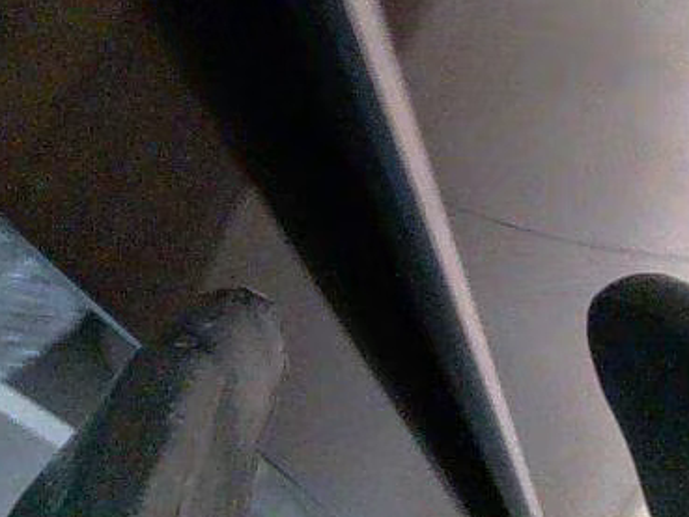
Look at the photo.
What depth does the camera see the spot at pixel (266, 392) at?
Answer: 9.3 centimetres.
What's the camera depth reading for the spot at pixel (676, 338)?
Answer: 8.1 centimetres.
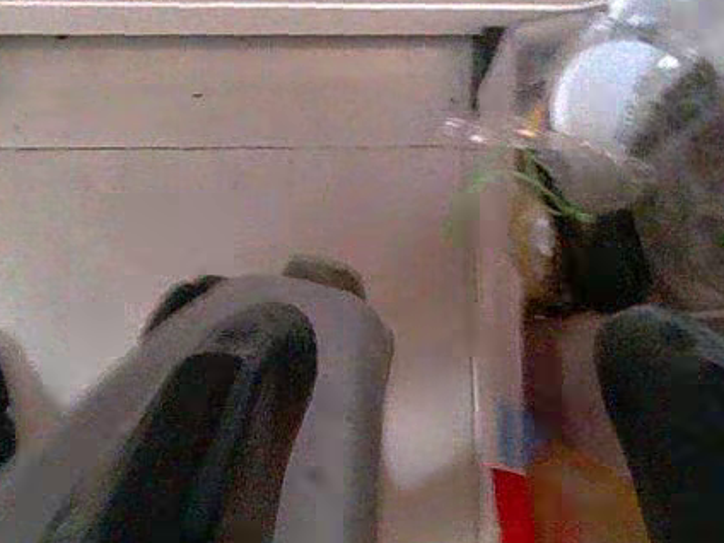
What depth does the camera see the spot at pixel (250, 398) at?
Answer: 7.6 centimetres.
What's the camera depth reading for the spot at pixel (456, 412)?
Answer: 55.2 centimetres.
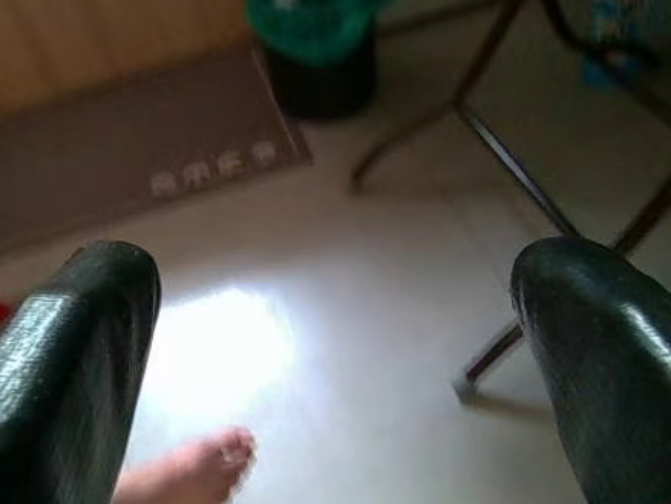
What depth does the camera see the spot at pixel (596, 304) at?
Answer: 8.0 centimetres.
What's the camera depth reading for the spot at pixel (503, 334)?
Answer: 76.4 centimetres.
